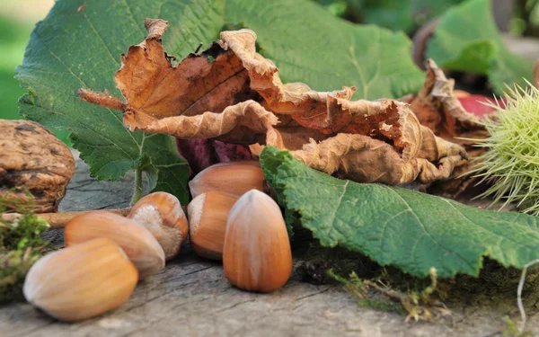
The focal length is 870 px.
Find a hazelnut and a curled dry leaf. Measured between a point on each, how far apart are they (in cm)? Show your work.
Hazelnut: pixel (81, 280), depth ~ 16.8 cm
Curled dry leaf: pixel (273, 113), depth ~ 21.3 cm
Gap in the image plane ~ 5.1 cm
Depth gap = 21.3 - 16.8 = 4.5 cm
Straight-line distance = sqrt(gap in the image plane**2 + depth gap**2) = sqrt(5.1**2 + 4.5**2) = 6.8 cm
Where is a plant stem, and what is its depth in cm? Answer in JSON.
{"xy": [137, 186], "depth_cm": 22.4}
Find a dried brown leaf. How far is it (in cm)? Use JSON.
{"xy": [448, 124], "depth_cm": 25.4}
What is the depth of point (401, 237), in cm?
18.6
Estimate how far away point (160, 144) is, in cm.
23.1
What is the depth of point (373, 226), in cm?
18.8
